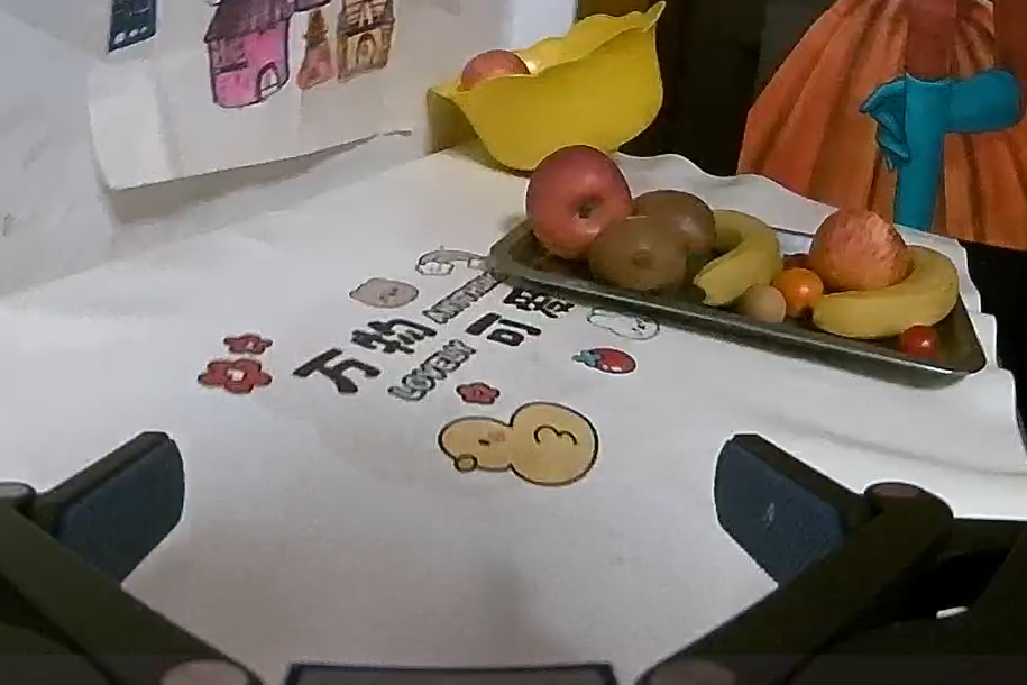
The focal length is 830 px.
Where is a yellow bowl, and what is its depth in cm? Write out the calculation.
Position in the image: (595, 80)
Edges: (480, 141), (658, 57)
Apparent size = sqrt((658 - 480)^2 + (141 - 57)^2) = 197 px
Real size ≈ 17.0 cm
Depth = focal length * real size / apparent size = 830 * 17.0 / 197 = 71.6 cm
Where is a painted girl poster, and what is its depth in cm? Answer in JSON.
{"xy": [925, 101], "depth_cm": 99.7}
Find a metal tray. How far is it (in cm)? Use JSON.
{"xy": [513, 257], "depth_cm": 50.8}
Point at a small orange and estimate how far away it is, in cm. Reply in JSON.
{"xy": [800, 283], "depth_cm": 46.8}
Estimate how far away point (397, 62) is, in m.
0.682
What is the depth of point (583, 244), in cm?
50.3
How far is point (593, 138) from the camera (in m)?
0.685
